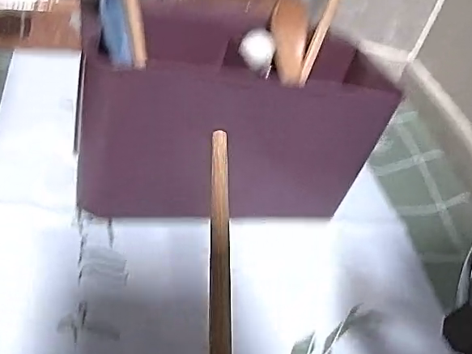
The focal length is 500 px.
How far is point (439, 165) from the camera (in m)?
0.406
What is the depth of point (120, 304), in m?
0.263
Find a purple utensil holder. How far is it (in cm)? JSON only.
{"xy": [296, 143], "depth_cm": 28.6}
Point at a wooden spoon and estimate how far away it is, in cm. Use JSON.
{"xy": [287, 23], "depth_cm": 29.2}
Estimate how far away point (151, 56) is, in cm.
29.8
